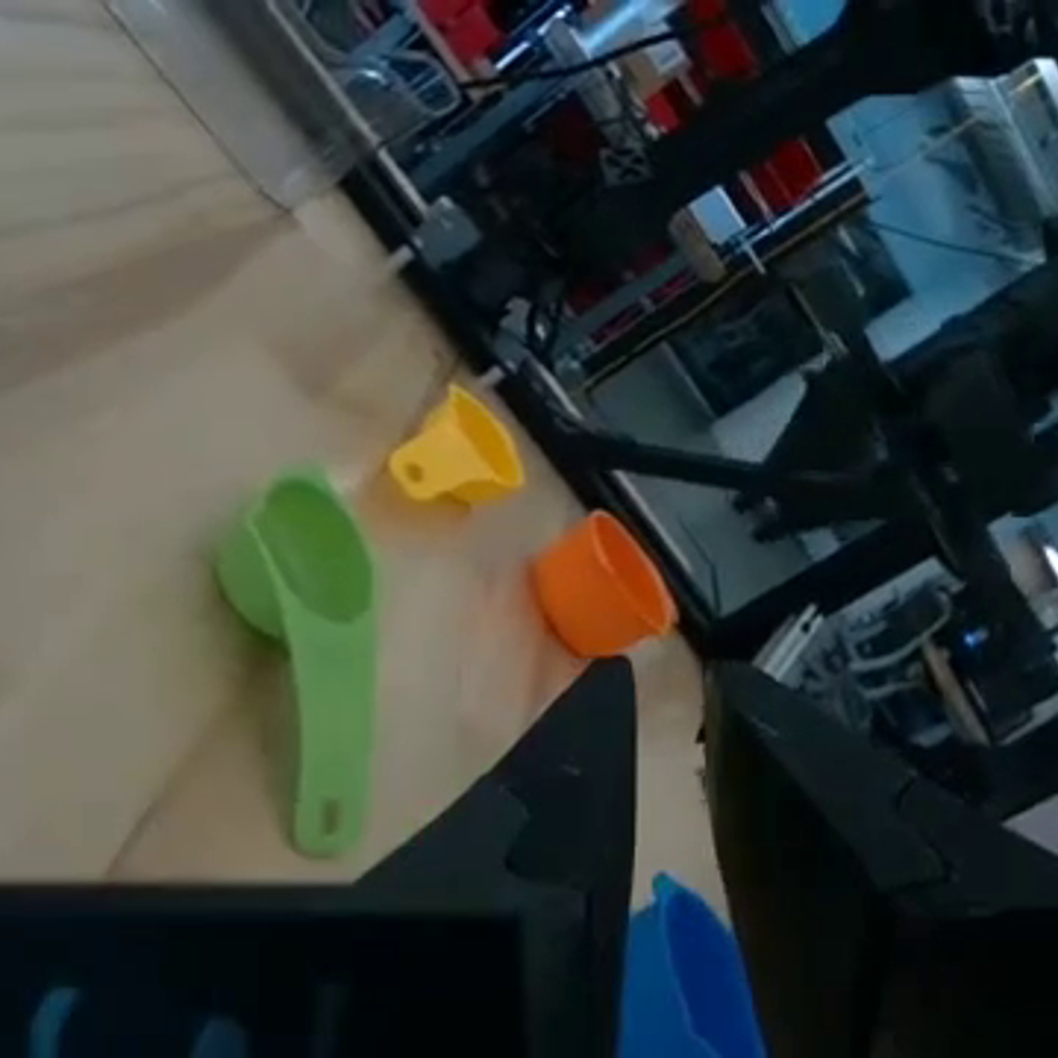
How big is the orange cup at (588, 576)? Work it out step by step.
True size ~ 7.8 cm
Edge pixels: (561, 539), (636, 640)
Apparent size = sqrt((636 - 561)**2 + (640 - 539)**2) = 126 px
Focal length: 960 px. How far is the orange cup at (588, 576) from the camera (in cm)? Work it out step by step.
Depth = focal length * true size / apparent size = 960 * 7.8 / 126 = 59.4 cm
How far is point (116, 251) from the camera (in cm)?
38.7
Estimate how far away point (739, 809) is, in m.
0.088
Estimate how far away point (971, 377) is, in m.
0.427
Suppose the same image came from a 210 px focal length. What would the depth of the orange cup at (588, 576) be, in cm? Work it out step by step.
Depth = focal length * true size / apparent size = 210 * 7.8 / 126 = 13.0 cm
